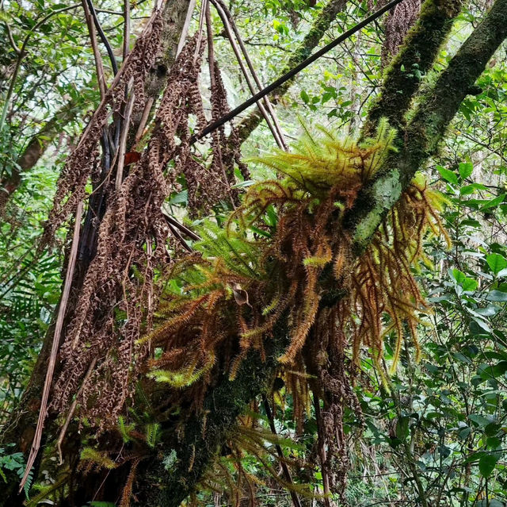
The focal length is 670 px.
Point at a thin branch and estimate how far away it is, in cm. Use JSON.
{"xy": [55, 346], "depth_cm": 136.7}
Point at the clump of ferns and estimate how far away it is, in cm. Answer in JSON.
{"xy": [299, 263], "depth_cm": 148.2}
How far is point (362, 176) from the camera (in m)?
1.513
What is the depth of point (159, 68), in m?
1.710
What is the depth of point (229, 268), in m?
1.553
